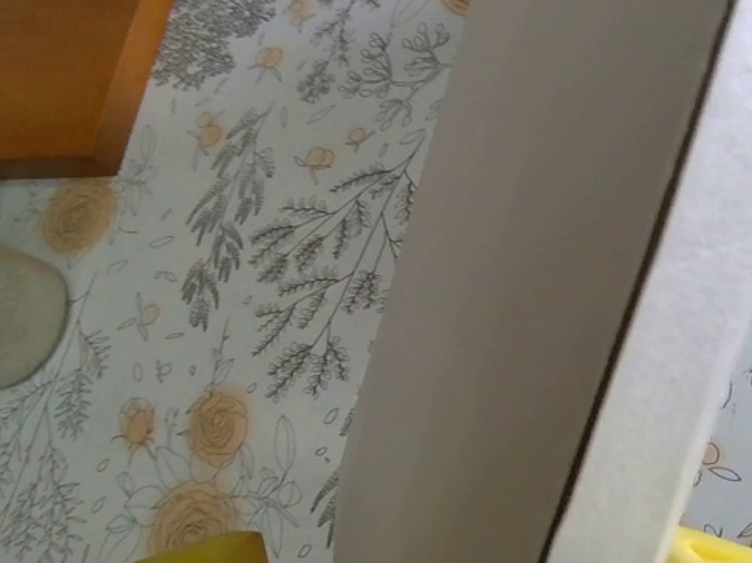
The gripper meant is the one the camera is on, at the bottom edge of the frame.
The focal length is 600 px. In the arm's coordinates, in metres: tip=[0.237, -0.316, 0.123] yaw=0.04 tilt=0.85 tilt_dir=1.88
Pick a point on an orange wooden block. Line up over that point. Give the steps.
Orange wooden block: pixel (67, 40)
Where the gripper would land: (545, 561)
Error right in the image ~ -0.221 m
Error up in the image ~ 0.252 m
Image right, in the arm's axes = (cos(yaw), sin(yaw)) = (cos(0.04), sin(0.04)) = (0.999, 0.040)
Image up, in the arm's axes = (-sin(yaw), cos(yaw)) = (-0.040, 0.999)
Move = error right * image right + error up * image up = -0.221 * (0.999, 0.040) + 0.252 * (-0.040, 0.999) = (-0.231, 0.243) m
Target = tip + move = (0.237, -0.316) + (-0.231, 0.243) = (0.006, -0.073) m
Distance to move = sqrt((-0.231)**2 + 0.243**2) = 0.335 m
Already lined up (within 0.02 m)? 0.335 >= 0.02, so no
